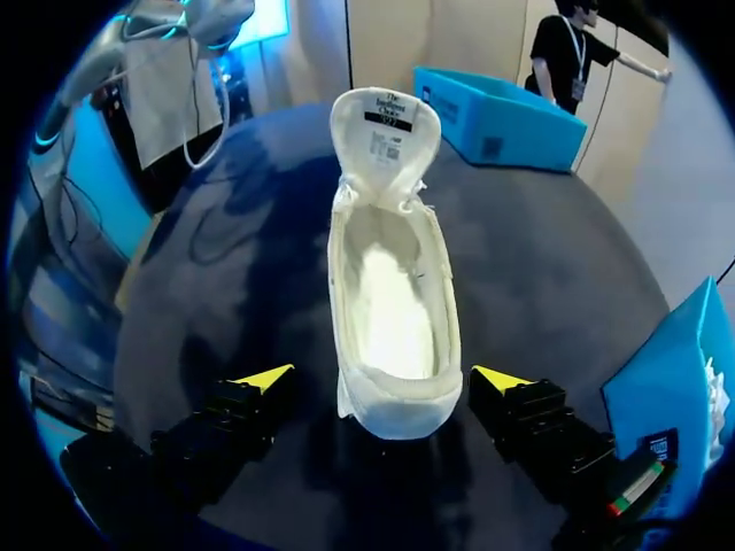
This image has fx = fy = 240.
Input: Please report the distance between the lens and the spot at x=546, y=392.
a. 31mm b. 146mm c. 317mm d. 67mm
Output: d. 67mm
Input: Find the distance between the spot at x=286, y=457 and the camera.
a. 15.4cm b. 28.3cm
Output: a. 15.4cm
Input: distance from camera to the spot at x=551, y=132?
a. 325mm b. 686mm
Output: a. 325mm
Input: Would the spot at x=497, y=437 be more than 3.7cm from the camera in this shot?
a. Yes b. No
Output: a. Yes
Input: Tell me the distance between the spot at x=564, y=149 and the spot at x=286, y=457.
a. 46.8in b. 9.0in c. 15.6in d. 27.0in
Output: d. 27.0in
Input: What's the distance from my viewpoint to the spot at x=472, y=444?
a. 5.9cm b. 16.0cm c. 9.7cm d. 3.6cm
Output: b. 16.0cm
